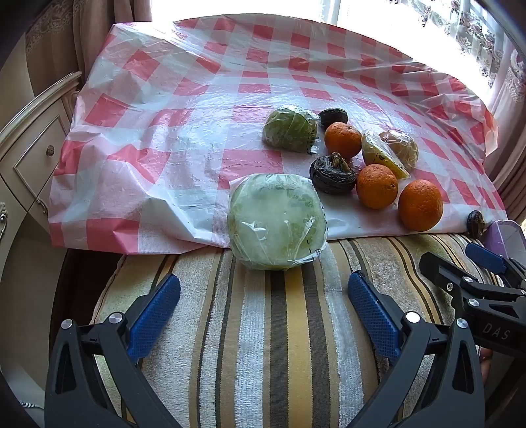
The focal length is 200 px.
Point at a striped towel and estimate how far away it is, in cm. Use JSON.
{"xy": [279, 329], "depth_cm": 9.0}
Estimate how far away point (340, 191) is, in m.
0.157
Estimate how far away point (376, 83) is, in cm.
45.8
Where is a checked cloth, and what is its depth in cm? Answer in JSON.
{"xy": [184, 98], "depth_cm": 27.5}
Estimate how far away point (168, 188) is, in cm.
16.0
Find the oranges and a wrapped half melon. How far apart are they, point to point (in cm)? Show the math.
Oranges: at (376, 185), depth ≈ 14.0 cm
Wrapped half melon: at (278, 222), depth ≈ 11.2 cm
Offset across the image ≈ 8.5 cm
Depth offset = 14.0 - 11.2 = 2.8 cm
Straight-line distance = sqrt(offset across the image^2 + depth offset^2) = sqrt(8.5^2 + 2.8^2) = 8.9 cm
